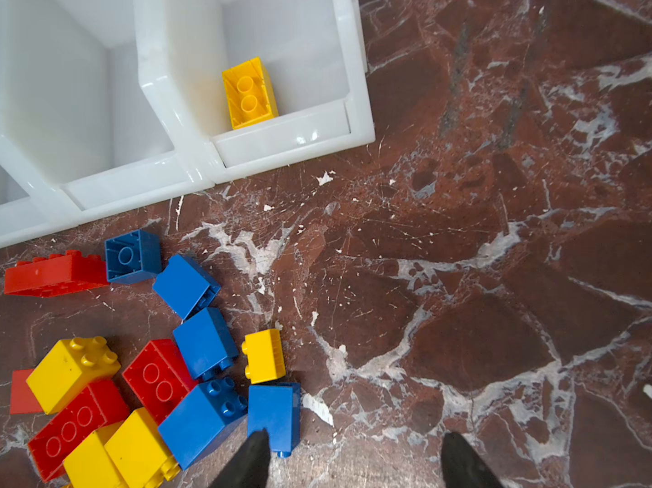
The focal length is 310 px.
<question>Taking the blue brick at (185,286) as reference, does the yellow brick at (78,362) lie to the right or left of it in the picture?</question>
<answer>Left</answer>
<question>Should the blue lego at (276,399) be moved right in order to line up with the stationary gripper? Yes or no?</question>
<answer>Yes</answer>
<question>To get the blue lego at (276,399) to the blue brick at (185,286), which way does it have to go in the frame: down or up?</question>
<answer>Up</answer>
